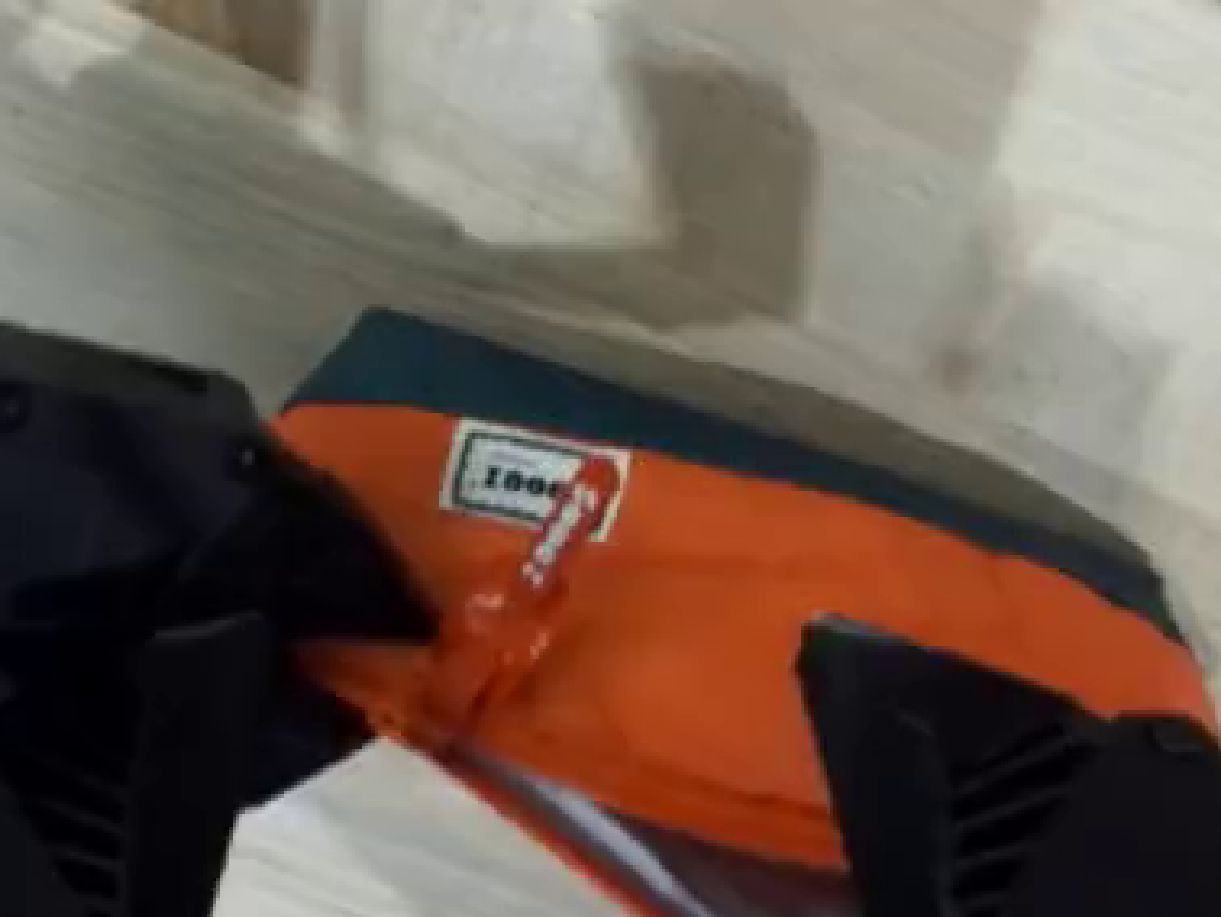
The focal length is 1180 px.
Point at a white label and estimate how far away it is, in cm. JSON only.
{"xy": [511, 466], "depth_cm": 24.3}
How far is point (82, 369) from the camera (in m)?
0.184
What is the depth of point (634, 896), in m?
0.239
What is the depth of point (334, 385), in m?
0.261
